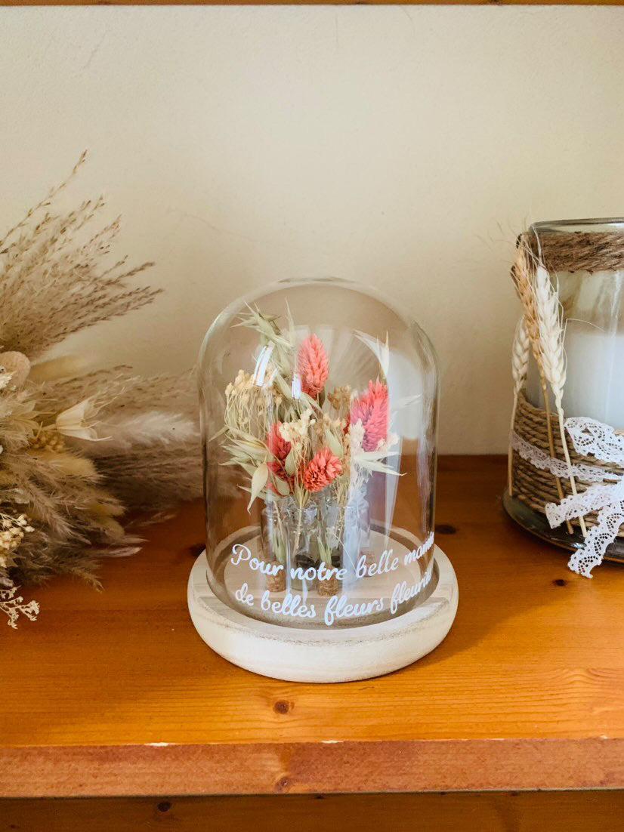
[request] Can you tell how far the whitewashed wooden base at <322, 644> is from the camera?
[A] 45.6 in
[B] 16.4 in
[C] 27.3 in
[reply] B
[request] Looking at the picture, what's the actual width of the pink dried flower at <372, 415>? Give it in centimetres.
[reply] 1.6 cm
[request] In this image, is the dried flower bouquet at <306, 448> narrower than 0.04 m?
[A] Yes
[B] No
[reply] B
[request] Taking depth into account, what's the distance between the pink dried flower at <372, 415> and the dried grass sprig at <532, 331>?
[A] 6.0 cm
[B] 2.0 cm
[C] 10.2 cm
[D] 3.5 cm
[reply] C
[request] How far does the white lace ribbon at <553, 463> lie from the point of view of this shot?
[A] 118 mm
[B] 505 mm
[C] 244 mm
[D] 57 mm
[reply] B
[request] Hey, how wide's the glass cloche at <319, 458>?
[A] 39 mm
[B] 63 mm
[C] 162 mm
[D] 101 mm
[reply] D
